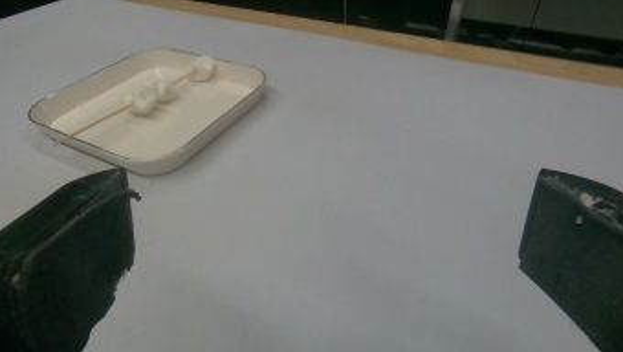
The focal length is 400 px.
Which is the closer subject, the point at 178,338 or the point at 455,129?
the point at 178,338

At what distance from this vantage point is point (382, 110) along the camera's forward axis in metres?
0.323

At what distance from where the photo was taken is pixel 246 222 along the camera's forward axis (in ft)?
0.751

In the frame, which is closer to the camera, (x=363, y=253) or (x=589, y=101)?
(x=363, y=253)

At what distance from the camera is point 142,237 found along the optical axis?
0.220 meters

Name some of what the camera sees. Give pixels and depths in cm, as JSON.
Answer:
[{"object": "thin skewer", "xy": [94, 120], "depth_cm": 31.3}]

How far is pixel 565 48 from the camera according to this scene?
5.698ft

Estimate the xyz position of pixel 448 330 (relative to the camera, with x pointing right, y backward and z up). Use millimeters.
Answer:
(59, -181, -68)

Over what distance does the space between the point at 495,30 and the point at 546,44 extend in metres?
0.220

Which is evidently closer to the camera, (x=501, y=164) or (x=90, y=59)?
(x=501, y=164)

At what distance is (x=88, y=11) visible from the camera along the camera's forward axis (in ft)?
1.771

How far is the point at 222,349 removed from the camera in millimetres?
172

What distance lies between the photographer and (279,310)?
187mm

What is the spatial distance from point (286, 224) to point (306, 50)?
0.253m

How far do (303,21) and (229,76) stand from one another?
24.0 cm

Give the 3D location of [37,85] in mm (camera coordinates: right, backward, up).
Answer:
(-266, -364, 88)

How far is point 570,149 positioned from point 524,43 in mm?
1755

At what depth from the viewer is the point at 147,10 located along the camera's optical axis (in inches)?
21.28
